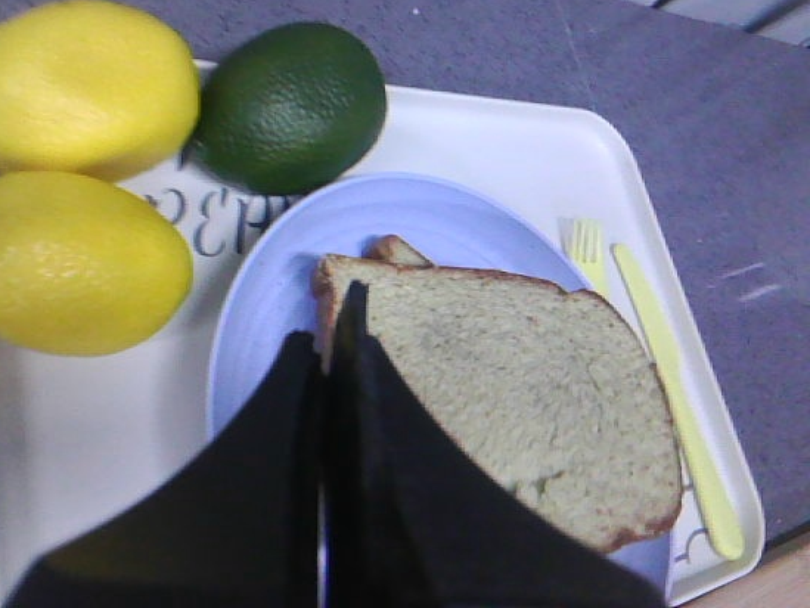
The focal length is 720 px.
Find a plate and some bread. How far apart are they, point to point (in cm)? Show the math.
Plate: at (461, 228), depth ≈ 36.0 cm
Bread: at (533, 372), depth ≈ 27.9 cm
Difference across the image ≈ 5.7 cm
Depth difference = 36.0 - 27.9 = 8.1 cm
Distance = sqrt(difference across the image^2 + depth difference^2) = sqrt(5.7^2 + 8.1^2) = 9.9 cm
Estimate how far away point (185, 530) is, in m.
0.065
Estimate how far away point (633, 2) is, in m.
0.566
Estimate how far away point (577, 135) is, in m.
0.451
